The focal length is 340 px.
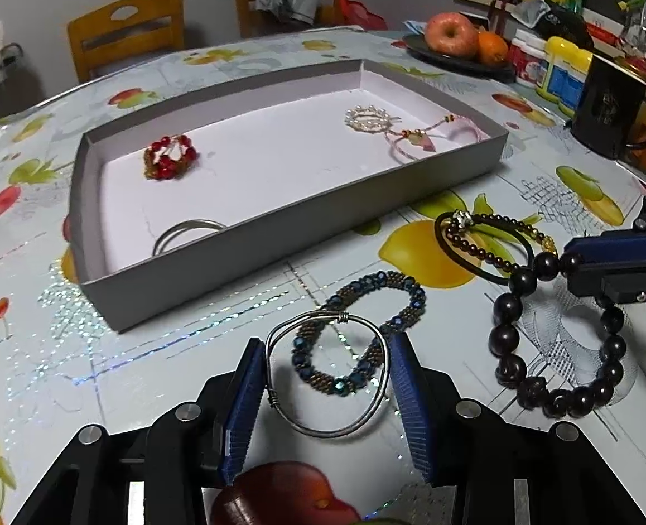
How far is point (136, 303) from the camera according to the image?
0.142 meters

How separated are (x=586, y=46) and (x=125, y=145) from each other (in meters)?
0.792

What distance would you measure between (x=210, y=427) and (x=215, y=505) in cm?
5.7

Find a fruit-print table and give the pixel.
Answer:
(22, 284)

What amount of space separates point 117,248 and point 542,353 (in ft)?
0.801

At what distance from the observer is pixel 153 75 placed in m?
0.433

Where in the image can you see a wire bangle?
[329, 377]

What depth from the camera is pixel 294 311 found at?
16.1cm

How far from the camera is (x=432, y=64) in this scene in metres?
0.473

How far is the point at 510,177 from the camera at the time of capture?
0.249 m

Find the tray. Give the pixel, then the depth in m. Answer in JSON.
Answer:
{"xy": [308, 232], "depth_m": 0.176}

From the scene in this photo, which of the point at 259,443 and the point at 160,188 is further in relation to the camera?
the point at 160,188

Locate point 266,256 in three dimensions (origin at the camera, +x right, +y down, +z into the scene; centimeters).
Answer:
(-2.8, -0.3, 17.0)

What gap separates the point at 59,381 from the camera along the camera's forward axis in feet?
0.413

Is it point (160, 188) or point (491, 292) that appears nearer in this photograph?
point (491, 292)

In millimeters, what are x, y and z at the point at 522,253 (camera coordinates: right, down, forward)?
(125, -6, 190)

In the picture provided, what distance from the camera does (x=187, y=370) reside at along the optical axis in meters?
0.138

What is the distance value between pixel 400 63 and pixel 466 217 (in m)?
0.385

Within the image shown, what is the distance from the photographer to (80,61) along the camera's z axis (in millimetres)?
798
